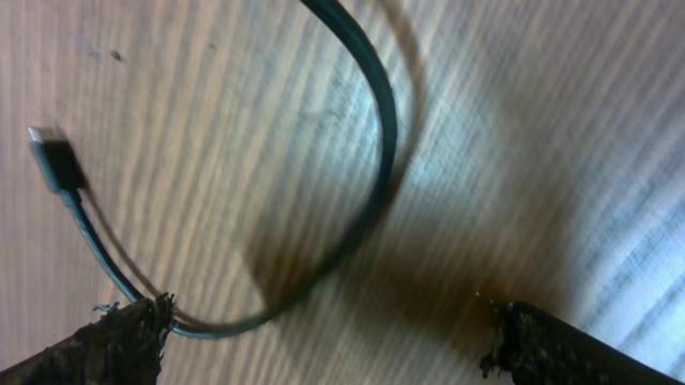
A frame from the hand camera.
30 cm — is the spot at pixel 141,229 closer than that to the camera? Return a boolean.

True

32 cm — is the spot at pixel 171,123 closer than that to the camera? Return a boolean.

True

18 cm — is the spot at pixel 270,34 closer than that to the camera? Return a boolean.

True

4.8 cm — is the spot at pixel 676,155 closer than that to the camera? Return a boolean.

False

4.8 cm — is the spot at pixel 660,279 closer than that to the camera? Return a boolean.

False

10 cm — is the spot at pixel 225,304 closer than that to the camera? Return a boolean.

False

